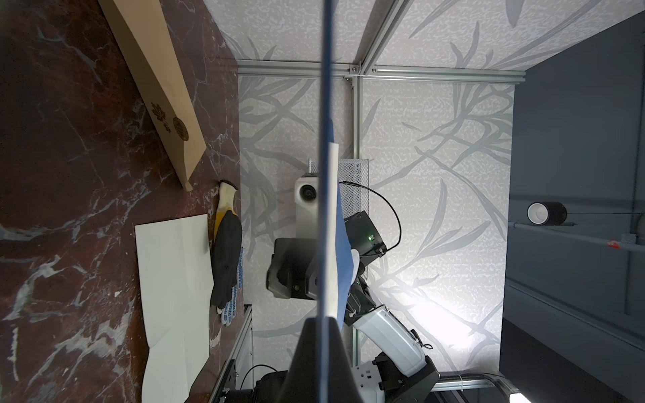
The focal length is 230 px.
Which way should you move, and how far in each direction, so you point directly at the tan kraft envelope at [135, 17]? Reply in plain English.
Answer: Lining up the fingers on the tan kraft envelope at [135, 17] means moving them 201 mm left and 144 mm up.
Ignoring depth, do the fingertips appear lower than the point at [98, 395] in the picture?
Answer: No.
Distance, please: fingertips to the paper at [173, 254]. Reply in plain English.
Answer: Right now, the paper at [173, 254] is 299 mm from the gripper tips.
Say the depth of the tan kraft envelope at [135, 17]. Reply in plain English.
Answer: Relative to the camera, the tan kraft envelope at [135, 17] sits at a depth of 245 mm.
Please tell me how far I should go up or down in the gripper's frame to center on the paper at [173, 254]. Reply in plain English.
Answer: The up/down move of the end effector in its own frame that lines it up with the paper at [173, 254] is 115 mm down.
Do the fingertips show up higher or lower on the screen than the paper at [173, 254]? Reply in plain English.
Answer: The fingertips are lower in the photo.
